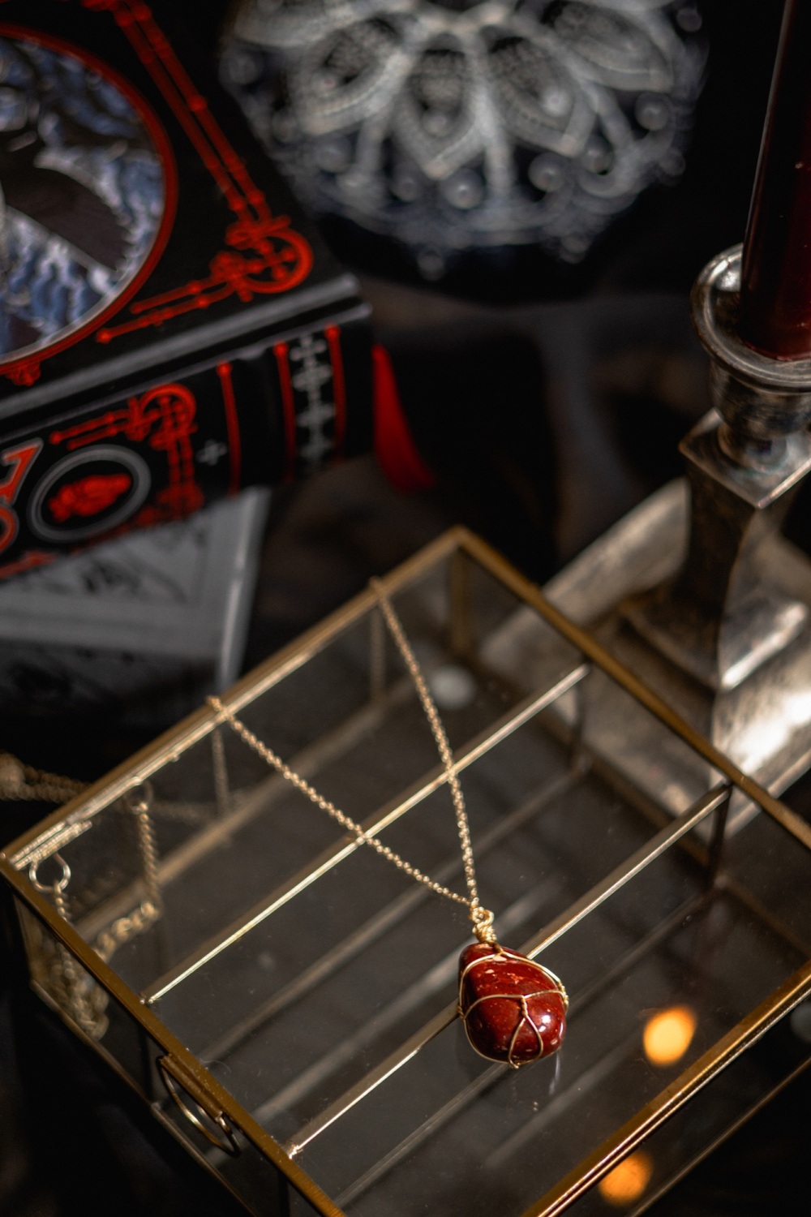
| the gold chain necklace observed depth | 19.8 inches |
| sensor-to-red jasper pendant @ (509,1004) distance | 19.5 inches |
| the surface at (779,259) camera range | 18.8 inches |
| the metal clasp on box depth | 19.8 inches |
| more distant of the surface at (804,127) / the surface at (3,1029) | The surface at (3,1029) |
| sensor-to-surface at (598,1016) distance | 20.5 inches |
